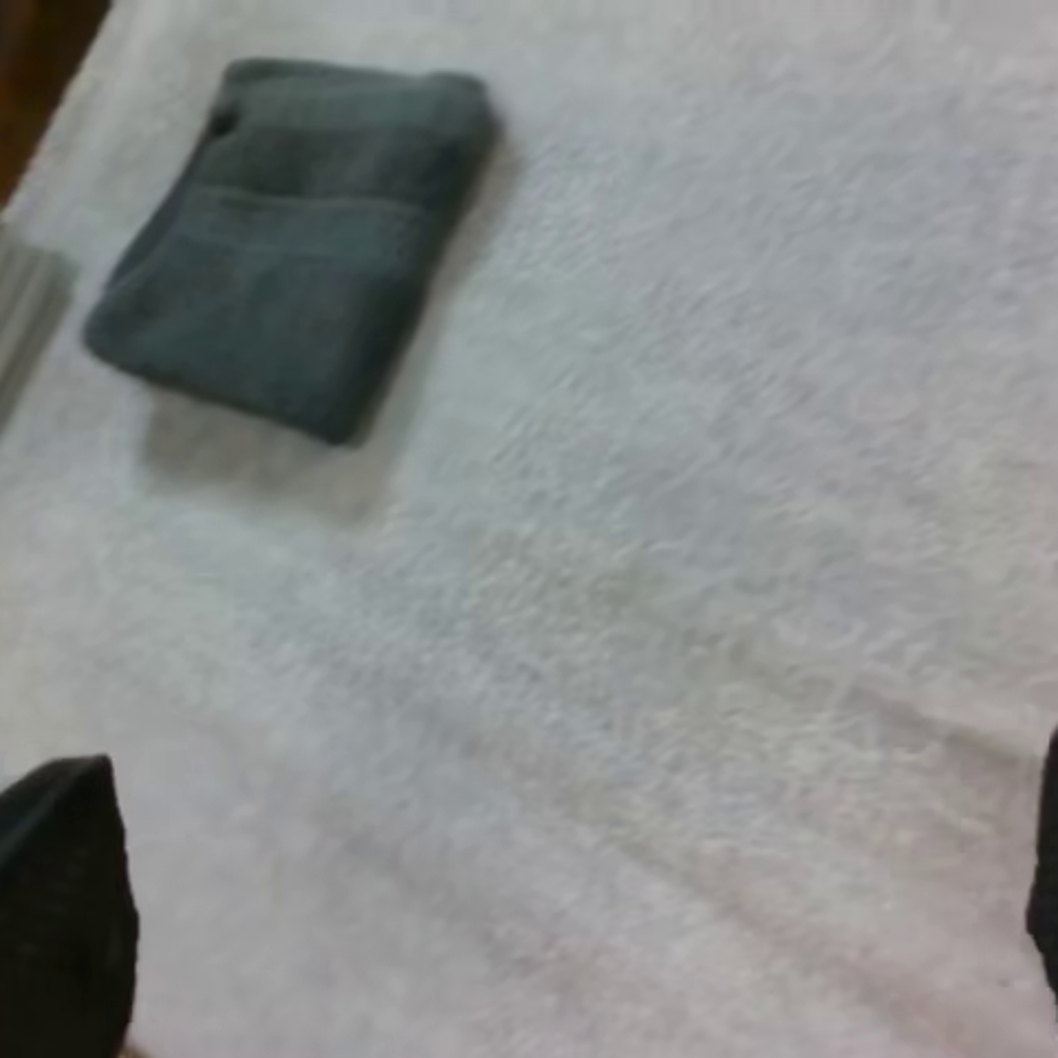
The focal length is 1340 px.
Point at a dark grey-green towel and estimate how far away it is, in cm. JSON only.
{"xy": [267, 296], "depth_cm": 52.2}
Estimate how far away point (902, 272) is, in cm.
41.3
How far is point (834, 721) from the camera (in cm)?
38.4
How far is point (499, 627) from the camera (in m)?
0.450
